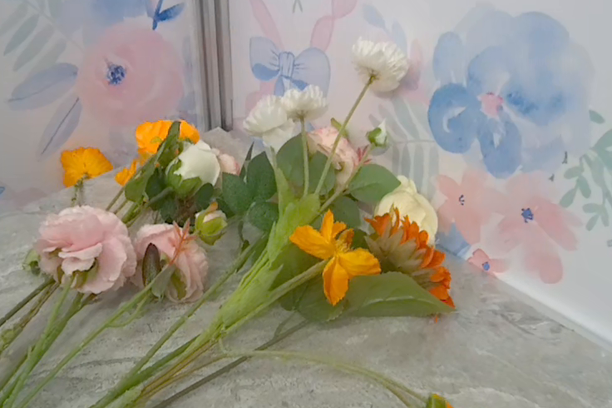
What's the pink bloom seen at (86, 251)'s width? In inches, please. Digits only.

3.0

